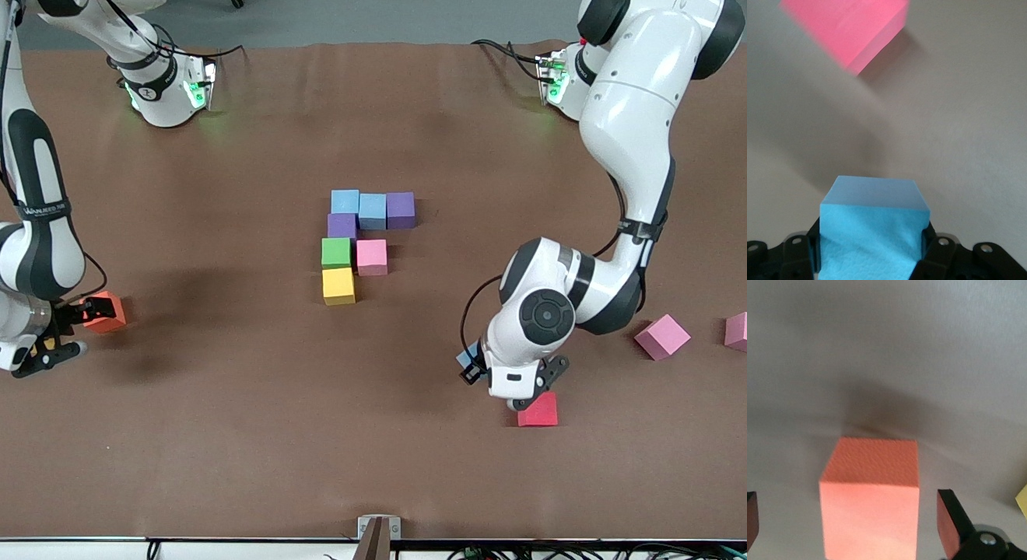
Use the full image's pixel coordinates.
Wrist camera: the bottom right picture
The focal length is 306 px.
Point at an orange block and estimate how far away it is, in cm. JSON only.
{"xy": [871, 498], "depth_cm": 19.1}
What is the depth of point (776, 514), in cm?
26.6
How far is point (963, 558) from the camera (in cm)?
9.3
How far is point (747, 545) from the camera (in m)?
0.136
